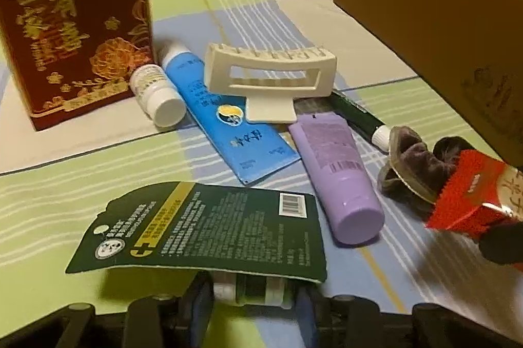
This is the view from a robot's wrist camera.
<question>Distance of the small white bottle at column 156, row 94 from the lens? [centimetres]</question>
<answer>approx. 25.0 centimetres</answer>
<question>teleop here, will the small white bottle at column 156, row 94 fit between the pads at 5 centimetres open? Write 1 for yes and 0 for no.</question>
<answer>1</answer>
